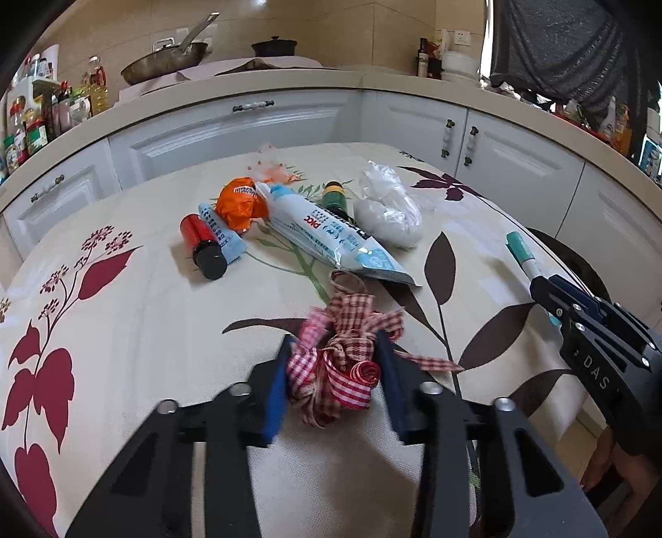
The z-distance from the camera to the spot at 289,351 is 10.1 centimetres.
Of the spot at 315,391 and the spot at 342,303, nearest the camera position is the spot at 315,391.
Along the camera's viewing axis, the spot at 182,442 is 5.5 centimetres out.
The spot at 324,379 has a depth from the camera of 9.4 centimetres.
